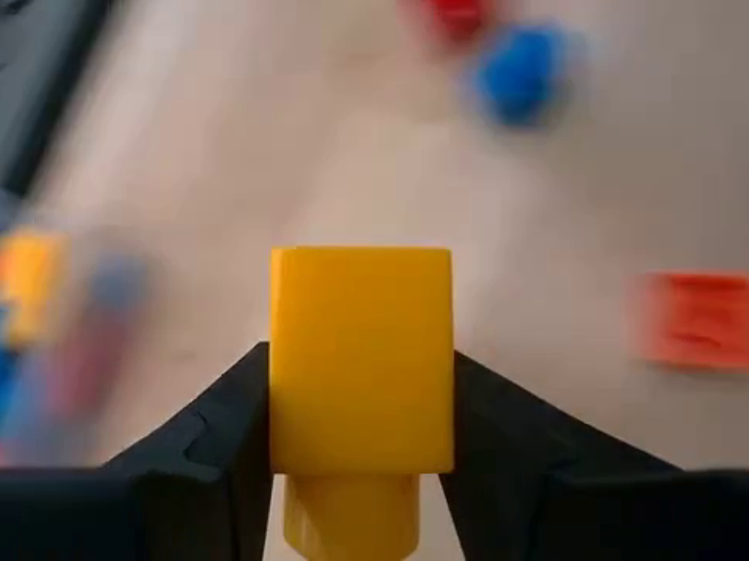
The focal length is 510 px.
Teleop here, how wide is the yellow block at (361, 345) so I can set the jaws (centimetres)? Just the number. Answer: 3.0
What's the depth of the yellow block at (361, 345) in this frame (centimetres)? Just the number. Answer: 8.3
